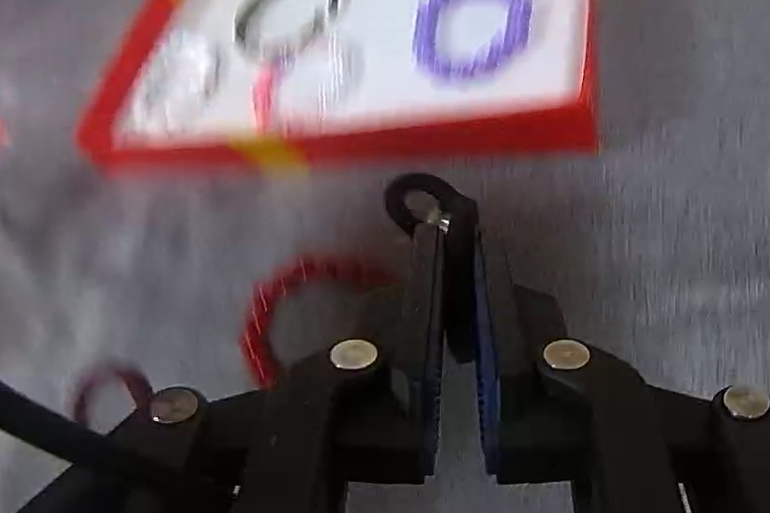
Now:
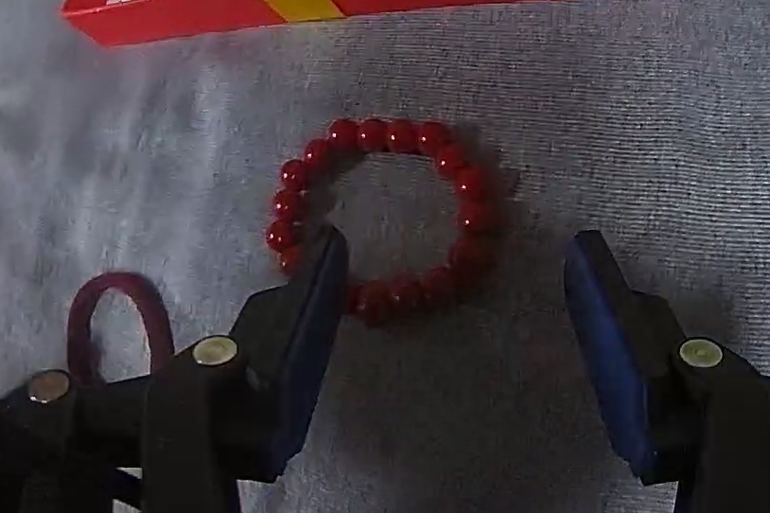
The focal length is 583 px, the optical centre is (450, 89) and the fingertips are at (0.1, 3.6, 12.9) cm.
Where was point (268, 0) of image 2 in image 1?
[249, 151]
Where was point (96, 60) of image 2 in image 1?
[100, 184]
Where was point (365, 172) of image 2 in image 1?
[322, 299]
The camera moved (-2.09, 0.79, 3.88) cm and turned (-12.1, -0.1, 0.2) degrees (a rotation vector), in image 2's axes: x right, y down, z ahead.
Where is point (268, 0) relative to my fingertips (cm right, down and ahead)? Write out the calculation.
Same point in image 1: (249, 151)
Lens distortion: too large to triangulate
Depth ≈ 19.2 cm
Right of the camera ≈ -6.3 cm
Down from the camera ≈ -3.1 cm
Offset = (right, down, depth) - fingertips = (-6.3, -3.1, 19.2) - (0.1, 3.6, 12.9) = (-6.4, -6.7, 6.3) cm
Is that point where the fingertips would close? no
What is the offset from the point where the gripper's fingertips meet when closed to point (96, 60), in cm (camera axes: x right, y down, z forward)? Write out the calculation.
Same point in image 1: (100, 184)
Lens distortion: too large to triangulate
Depth ≈ 23.4 cm
Right of the camera ≈ -16.4 cm
Down from the camera ≈ -1.4 cm
Offset = (right, down, depth) - fingertips = (-16.4, -1.4, 23.4) - (0.1, 3.6, 12.9) = (-16.5, -5.0, 10.5) cm
Is that point where the fingertips would close? no
